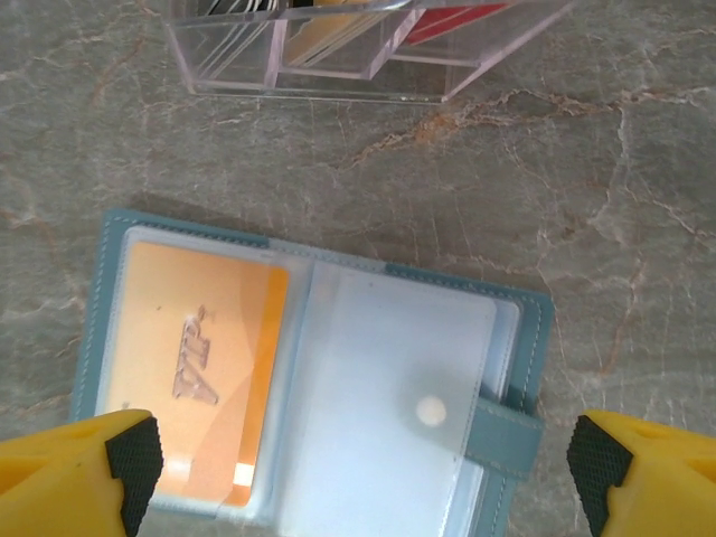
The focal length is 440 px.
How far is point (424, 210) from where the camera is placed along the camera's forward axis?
0.499ft

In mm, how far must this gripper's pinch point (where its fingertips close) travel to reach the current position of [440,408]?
57

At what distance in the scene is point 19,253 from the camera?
6.56 inches

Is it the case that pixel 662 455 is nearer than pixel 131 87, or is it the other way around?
pixel 662 455

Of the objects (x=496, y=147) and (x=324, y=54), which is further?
(x=496, y=147)

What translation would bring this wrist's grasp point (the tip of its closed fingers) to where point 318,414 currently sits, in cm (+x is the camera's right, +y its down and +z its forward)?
(-1.5, 1.5, 5.4)

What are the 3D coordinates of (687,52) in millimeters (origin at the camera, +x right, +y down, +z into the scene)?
(106, -70, 142)

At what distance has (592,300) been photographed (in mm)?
148

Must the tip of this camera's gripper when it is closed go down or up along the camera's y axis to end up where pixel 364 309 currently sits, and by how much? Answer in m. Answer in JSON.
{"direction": "up", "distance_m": 0.021}

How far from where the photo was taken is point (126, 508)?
82 millimetres

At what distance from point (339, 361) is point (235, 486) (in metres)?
0.058

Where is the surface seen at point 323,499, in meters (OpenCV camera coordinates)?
(-0.013, 0.080, 0.148)

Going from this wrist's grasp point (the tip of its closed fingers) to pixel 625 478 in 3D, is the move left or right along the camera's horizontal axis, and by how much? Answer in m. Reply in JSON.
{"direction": "right", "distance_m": 0.045}

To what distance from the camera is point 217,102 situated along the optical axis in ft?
0.515

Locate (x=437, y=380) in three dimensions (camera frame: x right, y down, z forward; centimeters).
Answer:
(2.5, 3.8, 14.3)

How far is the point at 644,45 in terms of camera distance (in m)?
0.143

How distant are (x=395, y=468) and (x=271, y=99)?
0.441 ft

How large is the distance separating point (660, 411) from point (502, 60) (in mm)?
131

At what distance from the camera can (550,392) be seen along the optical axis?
151mm

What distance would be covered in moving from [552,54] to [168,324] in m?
0.159

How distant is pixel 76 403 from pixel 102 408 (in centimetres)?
1.7

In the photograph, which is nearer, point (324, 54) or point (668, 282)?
point (324, 54)

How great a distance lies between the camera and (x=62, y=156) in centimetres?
16.3

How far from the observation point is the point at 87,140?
162mm

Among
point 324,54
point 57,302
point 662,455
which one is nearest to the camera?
point 662,455

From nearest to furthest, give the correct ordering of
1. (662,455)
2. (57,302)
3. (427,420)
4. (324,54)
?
(662,455) < (324,54) < (427,420) < (57,302)
